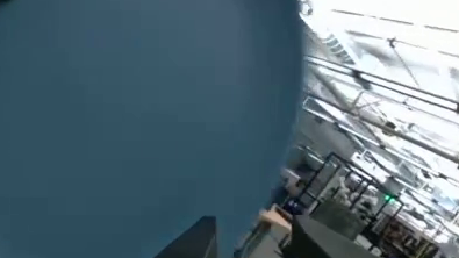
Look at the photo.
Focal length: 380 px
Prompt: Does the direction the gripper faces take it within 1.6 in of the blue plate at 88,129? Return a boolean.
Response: False

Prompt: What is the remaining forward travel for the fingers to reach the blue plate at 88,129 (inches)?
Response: 4.6 in in the pointing direction.

